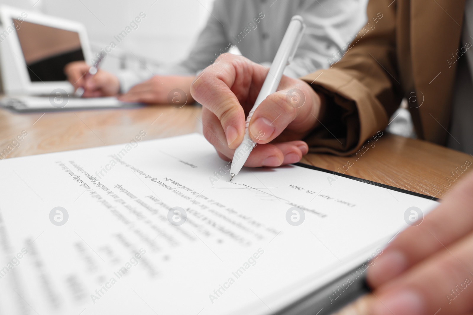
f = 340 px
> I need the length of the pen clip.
42 mm
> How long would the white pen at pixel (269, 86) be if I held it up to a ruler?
137 mm
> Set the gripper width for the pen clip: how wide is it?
5 mm
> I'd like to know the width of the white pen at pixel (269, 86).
11 mm
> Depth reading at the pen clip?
284 mm
